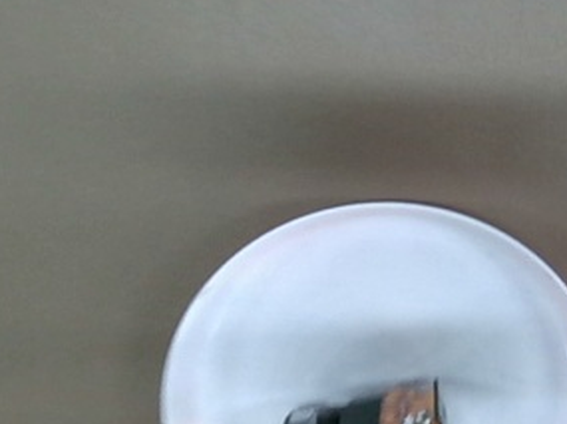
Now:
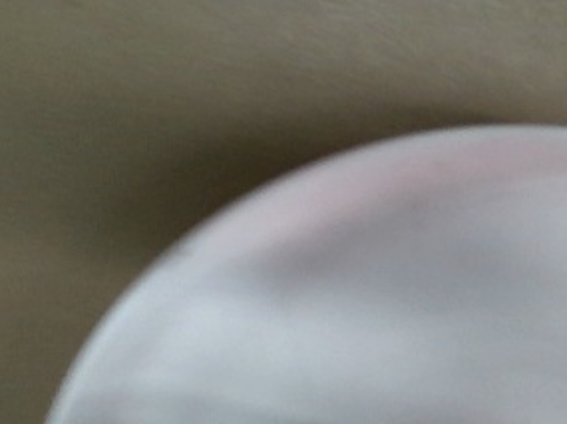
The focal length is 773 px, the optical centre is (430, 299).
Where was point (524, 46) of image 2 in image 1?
[333, 164]
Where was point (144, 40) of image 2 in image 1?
[165, 199]
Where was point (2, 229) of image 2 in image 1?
[120, 296]
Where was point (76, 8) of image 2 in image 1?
[133, 192]
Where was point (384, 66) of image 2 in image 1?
[274, 186]
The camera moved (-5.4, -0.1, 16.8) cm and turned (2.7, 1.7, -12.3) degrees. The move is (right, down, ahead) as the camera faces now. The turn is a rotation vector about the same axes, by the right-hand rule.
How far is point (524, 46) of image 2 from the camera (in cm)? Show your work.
In image 1: (333, 164)
Lens distortion: small
With the camera's turn undone = (333, 164) rotated by (-2.7, -1.7, 12.3) degrees = (338, 181)
Shift in x = 338 - 524 = -186 px
Pixels from centre = 338 - 430 = -92 px
Depth = (focal length * move right - pixels from centre * move ahead) / shift = (773 * (-5.4) - (-92) * 16.8) / (-186) = (-4174.2 - (-1545.6)) / (-186) = -2628.6 / (-186) = 14.1 cm
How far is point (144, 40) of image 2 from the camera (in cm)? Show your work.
In image 1: (165, 199)
Lens distortion: small
With the camera's turn undone = (165, 199) rotated by (-2.7, -1.7, 12.3) degrees = (165, 178)
Shift in y = 178 - 40 = 138 px
Pixels from centre = 178 - 299 = -121 px
Depth = (focal length * move down - pixels from centre * move ahead) / shift = (773 * (-0.1) - (-121) * 16.8) / 138 = (-77.3 - (-2032.8)) / 138 = 1955.5 / 138 = 14.2 cm
